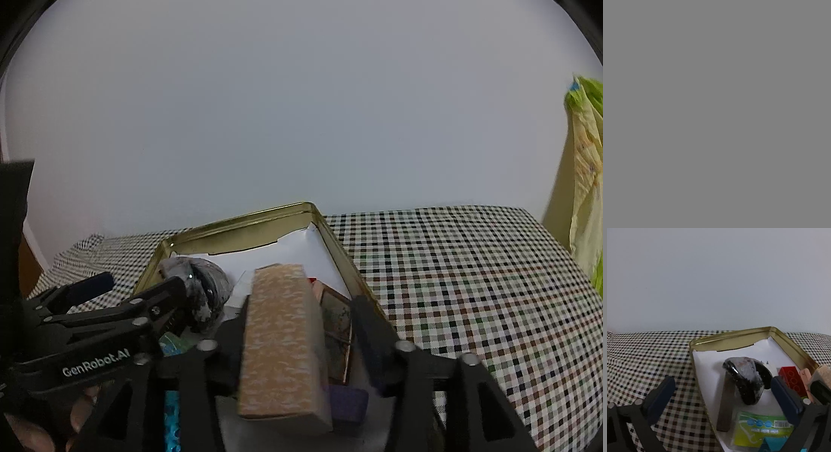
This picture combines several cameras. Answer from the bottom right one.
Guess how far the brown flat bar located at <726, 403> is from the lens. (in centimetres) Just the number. 13.0
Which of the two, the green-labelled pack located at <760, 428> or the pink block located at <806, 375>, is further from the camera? pink block
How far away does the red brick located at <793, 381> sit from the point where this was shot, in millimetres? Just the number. 144
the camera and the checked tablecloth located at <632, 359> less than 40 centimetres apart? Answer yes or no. Yes.
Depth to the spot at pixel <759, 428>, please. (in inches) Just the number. 3.6
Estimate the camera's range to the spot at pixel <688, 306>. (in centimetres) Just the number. 28.5
